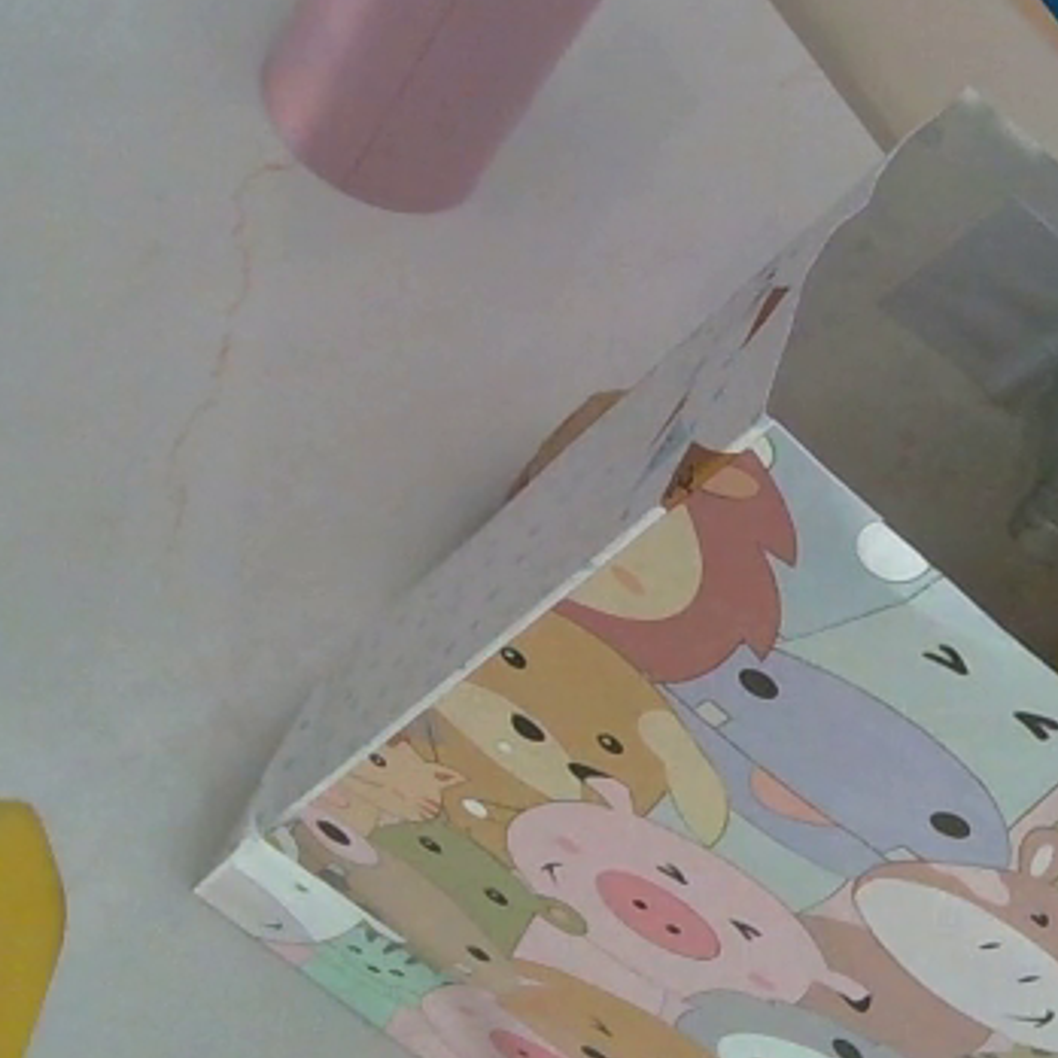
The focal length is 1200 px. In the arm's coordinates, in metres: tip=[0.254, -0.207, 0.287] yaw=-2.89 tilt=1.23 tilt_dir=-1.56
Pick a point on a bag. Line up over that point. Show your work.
Bag: pixel (813, 810)
Spot straight below the gripper: below the image
Offset right in the image ~ 0.074 m
Offset up in the image ~ 0.042 m
Image right, in the arm's axes = (cos(yaw), sin(yaw)) = (cos(-2.89), sin(-2.89)) = (-0.969, -0.249)
Image up, in the arm's axes = (-sin(yaw), cos(yaw)) = (0.249, -0.969)
Move = offset right * image right + offset up * image up = 0.074 * (-0.969, -0.249) + 0.042 * (0.249, -0.969) = (-0.061, -0.059) m
New position = tip + move = (0.254, -0.207) + (-0.061, -0.059) = (0.193, -0.266) m
Distance to move = sqrt((-0.061)**2 + (-0.059)**2) = 0.085 m
Lined up before moving (within 0.02 m)? 0.085 >= 0.02, so no
